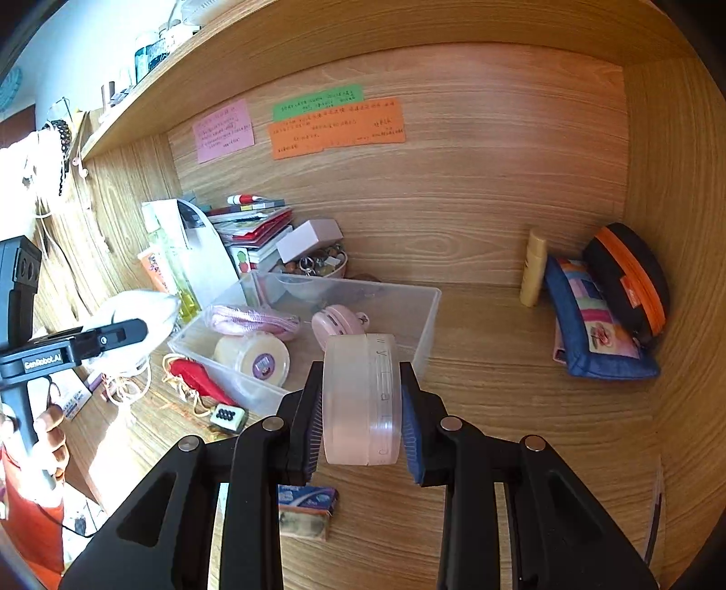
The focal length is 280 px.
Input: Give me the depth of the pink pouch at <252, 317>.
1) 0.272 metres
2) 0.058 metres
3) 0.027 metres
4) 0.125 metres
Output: 1
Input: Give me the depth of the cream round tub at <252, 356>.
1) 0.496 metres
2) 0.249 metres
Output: 2
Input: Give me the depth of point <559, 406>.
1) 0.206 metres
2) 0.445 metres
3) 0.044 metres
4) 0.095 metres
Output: 1
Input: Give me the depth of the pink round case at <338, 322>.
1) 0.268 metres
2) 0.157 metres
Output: 1
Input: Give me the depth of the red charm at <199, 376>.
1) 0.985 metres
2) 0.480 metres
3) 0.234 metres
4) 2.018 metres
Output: 3
